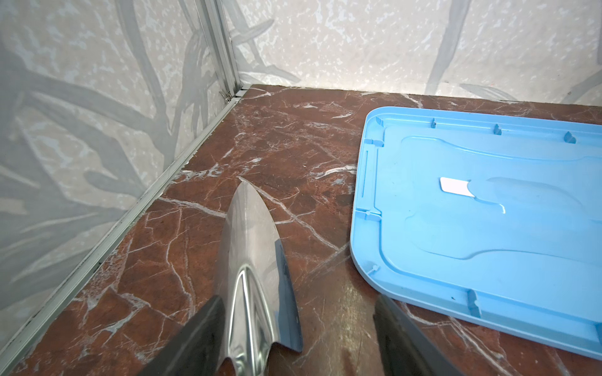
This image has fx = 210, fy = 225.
Question: Quick one: depth of the spot at <459, 66> (metres)? Format: JSON
Answer: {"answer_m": 0.350}

Question: The spot at <539, 210> or the spot at <287, 334>: which one is farther away from the camera? Format: JSON
Answer: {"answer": "spot at <539, 210>"}

Question: The spot at <430, 265> closer than 0.09 m to the lens? Format: JSON
Answer: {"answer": false}

Question: At what distance from the camera does the spot at <189, 47> appear (metres)? Format: JSON
Answer: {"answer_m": 0.353}

